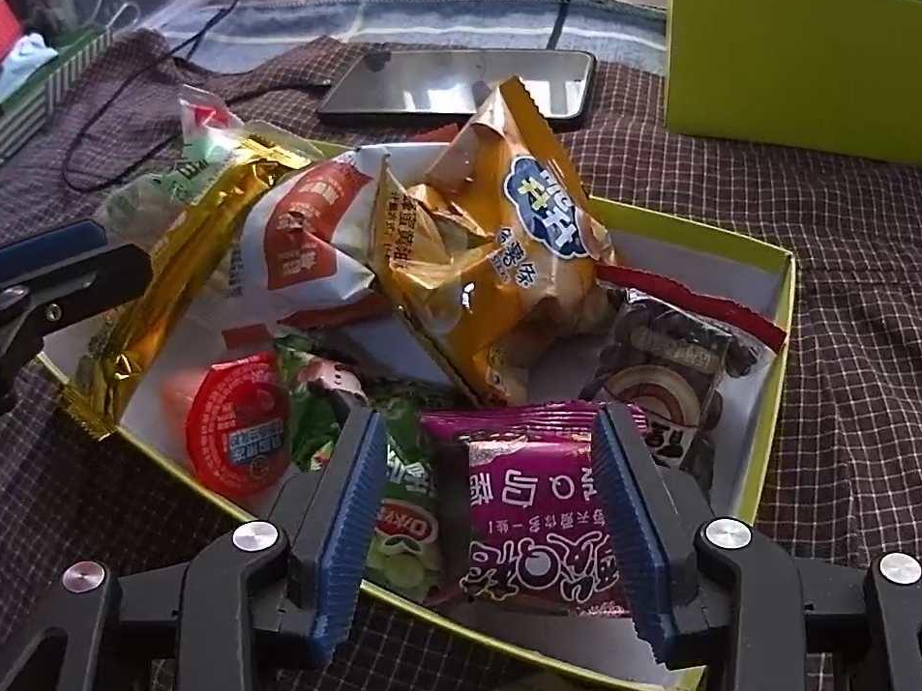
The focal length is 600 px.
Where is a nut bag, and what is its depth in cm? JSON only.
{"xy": [492, 251], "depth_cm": 17.2}
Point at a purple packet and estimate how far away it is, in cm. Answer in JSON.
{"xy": [524, 527], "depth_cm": 13.5}
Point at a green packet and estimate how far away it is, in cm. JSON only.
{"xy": [406, 548], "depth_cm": 14.4}
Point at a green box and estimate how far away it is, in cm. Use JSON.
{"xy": [836, 16], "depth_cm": 22.2}
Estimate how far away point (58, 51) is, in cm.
47.9
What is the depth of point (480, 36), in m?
0.394
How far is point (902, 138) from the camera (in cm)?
25.0
